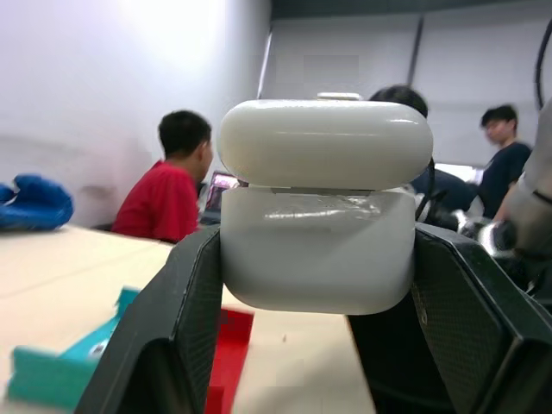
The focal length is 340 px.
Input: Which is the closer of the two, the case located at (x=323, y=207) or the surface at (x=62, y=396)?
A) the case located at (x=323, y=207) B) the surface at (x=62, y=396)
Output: A
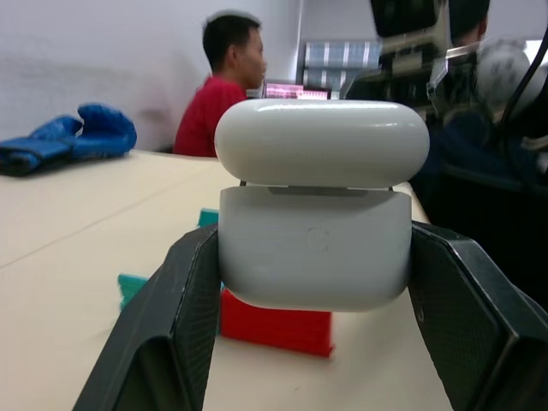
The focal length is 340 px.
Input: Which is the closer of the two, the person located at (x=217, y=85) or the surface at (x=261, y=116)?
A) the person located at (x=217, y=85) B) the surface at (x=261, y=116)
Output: B
